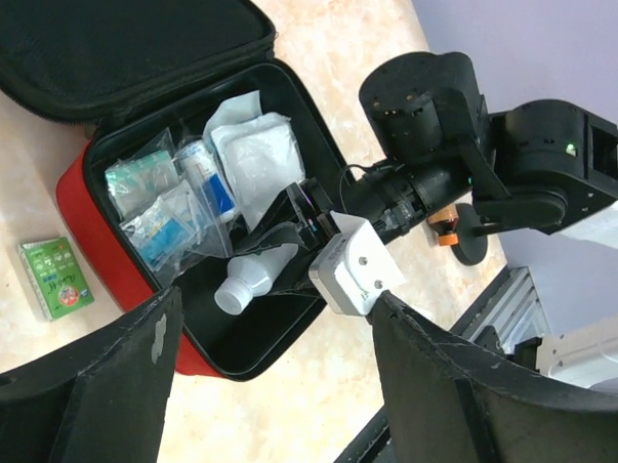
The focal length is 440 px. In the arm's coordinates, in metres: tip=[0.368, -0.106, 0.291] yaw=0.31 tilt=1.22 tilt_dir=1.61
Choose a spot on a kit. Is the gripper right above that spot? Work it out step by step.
Kit: at (78, 205)
Where the gripper would land: (79, 340)
Offset right in the image ≈ -0.024 m
Offset up in the image ≈ 0.096 m
Image right, in the arm's axes = (cos(yaw), sin(yaw)) = (cos(0.31), sin(0.31)) = (0.952, 0.305)
Image up, in the arm's axes = (-sin(yaw), cos(yaw)) = (-0.305, 0.952)
Move = offset right × image right + offset up × image up = -0.024 × (0.952, 0.305) + 0.096 × (-0.305, 0.952) = (-0.052, 0.084) m
Goal = tip + move = (0.368, -0.106) + (-0.052, 0.084) = (0.316, -0.022) m
Length of the move = √((-0.052)² + 0.084²) = 0.099 m
Lined up (within 0.02 m)? 0.099 ≥ 0.02, so no
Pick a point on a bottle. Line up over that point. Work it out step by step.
Bottle: at (251, 282)
Where the gripper would land: (79, 340)
Offset right in the image ≈ 0.126 m
Offset up in the image ≈ 0.053 m
Image right, in the arm's axes = (cos(yaw), sin(yaw)) = (cos(0.31), sin(0.31)) = (0.952, 0.305)
Image up, in the arm's axes = (-sin(yaw), cos(yaw)) = (-0.305, 0.952)
Move = offset right × image right + offset up × image up = 0.126 × (0.952, 0.305) + 0.053 × (-0.305, 0.952) = (0.104, 0.089) m
Goal = tip + move = (0.368, -0.106) + (0.104, 0.089) = (0.472, -0.017) m
Length of the move = √(0.104² + 0.089²) = 0.137 m
Lined up before the move (within 0.02 m)? 0.137 ≥ 0.02, so no
